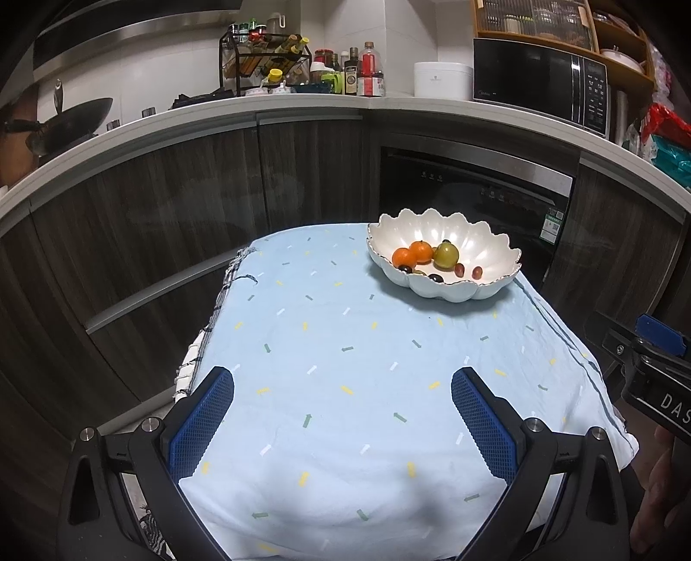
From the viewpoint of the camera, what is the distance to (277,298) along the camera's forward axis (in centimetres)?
40.8

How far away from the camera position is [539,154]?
1.327 feet

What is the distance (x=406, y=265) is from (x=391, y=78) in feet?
2.66

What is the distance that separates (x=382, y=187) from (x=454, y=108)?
380 millimetres

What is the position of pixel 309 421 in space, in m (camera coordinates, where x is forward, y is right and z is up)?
(0.246, -0.031, -0.129)

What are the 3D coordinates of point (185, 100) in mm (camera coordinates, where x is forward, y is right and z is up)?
(505, -440, 551)

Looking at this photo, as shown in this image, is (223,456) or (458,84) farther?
(458,84)

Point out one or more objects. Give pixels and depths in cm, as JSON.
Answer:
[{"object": "yellow-green round fruit", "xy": [446, 256], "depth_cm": 43.5}]

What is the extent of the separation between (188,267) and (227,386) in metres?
0.59

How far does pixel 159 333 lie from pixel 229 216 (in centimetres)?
35.9

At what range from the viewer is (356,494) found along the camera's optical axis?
0.602 ft

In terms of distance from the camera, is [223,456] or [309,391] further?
[309,391]

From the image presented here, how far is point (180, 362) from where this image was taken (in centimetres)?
65.8

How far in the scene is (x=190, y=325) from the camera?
638 mm

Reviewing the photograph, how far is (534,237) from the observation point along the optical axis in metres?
0.51

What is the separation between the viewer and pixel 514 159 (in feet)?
1.50

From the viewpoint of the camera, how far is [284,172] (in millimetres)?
635

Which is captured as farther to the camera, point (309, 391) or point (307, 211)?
point (307, 211)
